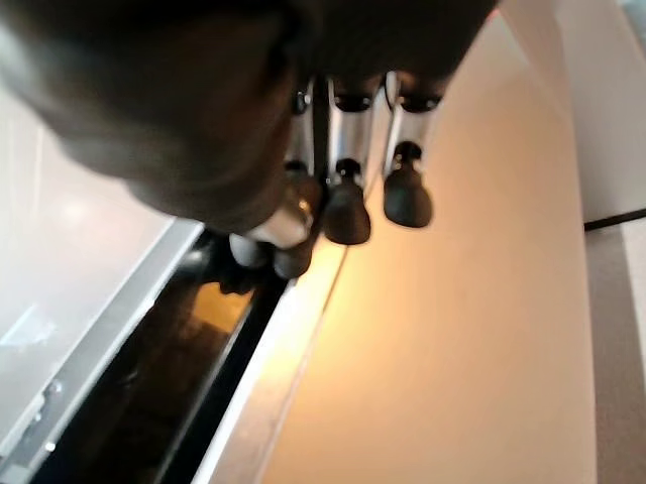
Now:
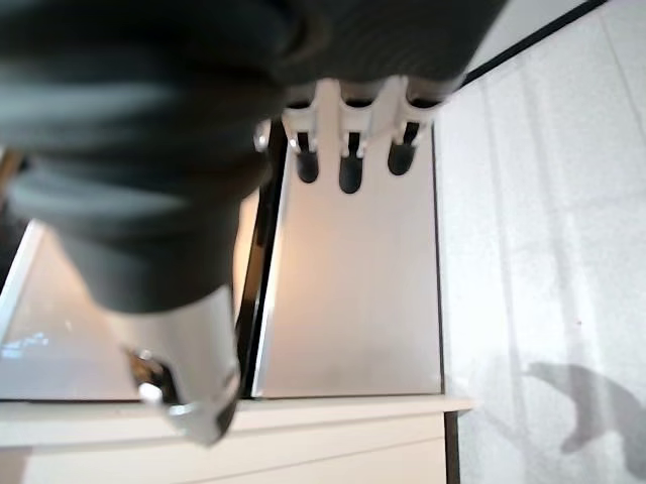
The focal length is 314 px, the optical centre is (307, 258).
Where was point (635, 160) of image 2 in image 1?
out of view
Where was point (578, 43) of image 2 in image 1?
out of view
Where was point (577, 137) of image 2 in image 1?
out of view
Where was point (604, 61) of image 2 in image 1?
out of view
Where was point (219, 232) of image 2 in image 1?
on the gripper
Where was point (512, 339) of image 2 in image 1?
out of view
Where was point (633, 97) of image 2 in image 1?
out of view
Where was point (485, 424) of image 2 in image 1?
out of view
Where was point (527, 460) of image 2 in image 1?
out of view
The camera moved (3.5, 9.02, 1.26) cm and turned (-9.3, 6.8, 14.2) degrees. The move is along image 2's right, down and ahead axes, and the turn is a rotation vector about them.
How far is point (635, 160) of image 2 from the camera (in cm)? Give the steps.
In image 1: out of view, so can't triangulate
Depth by eye ≈ 59.5 cm
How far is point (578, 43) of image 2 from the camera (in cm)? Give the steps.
In image 1: out of view, so can't triangulate
Depth by eye ≈ 73.3 cm
